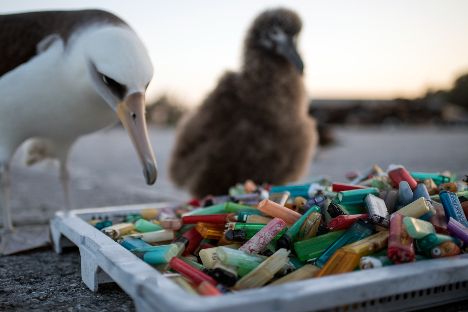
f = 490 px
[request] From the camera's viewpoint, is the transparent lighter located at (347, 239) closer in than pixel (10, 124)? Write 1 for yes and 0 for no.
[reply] 1
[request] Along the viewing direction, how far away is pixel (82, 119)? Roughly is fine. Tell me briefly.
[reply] The distance from the camera to pixel (82, 119) is 65 centimeters.
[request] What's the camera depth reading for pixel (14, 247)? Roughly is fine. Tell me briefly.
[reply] From the lens, pixel (14, 247) is about 61 centimeters away.
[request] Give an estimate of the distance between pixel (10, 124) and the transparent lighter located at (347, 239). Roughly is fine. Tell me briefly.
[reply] The Euclidean distance from pixel (10, 124) to the transparent lighter located at (347, 239) measures 45 centimeters.
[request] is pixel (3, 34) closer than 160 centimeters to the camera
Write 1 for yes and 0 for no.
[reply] 1
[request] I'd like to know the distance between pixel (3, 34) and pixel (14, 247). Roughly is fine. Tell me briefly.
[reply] Measured point to point, pixel (3, 34) and pixel (14, 247) are 29 centimeters apart.
